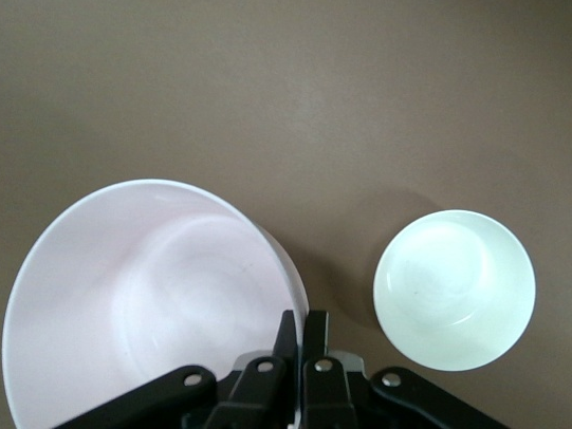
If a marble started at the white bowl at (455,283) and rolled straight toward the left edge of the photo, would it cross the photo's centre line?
Yes.
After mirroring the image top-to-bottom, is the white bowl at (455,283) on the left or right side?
Right.
